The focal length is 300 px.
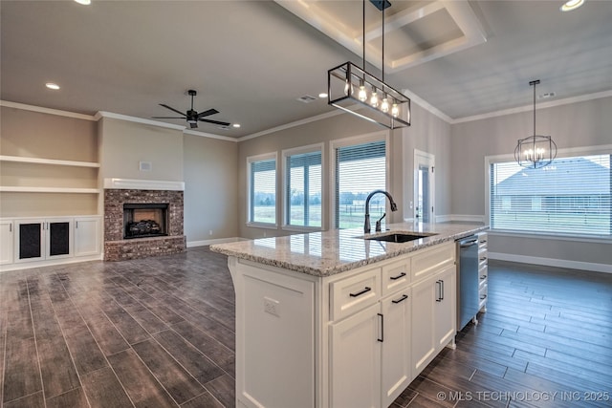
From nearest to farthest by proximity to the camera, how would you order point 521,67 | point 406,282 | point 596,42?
point 406,282
point 596,42
point 521,67

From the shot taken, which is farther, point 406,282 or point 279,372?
point 406,282

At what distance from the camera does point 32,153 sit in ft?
18.8

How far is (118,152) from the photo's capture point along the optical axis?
6.17 meters

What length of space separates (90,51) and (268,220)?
5014mm

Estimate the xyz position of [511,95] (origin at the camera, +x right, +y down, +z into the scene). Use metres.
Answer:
(3.47, -1.84, 5.02)

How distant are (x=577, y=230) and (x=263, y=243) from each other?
603 cm

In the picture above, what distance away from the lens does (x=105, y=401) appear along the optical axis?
6.06 feet

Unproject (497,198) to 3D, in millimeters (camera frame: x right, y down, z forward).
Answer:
(3940, -118, 6102)

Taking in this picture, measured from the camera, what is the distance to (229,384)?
6.63 ft

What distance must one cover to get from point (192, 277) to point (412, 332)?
375 cm

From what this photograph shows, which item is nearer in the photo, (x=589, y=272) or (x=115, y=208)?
(x=589, y=272)

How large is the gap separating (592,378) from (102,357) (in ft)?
11.9

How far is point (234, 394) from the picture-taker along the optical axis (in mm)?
1927

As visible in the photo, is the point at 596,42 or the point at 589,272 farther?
the point at 589,272

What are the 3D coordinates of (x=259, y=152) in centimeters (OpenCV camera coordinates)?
(-122, -136, 781)

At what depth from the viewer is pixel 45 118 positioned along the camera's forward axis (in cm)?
582

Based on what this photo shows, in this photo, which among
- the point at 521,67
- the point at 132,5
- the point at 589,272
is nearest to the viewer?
the point at 132,5

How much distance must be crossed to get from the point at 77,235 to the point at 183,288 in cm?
330

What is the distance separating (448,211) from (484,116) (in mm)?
2077

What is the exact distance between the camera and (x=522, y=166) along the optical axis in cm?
574

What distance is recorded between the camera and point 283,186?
7.18m

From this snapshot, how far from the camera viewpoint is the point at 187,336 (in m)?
2.70
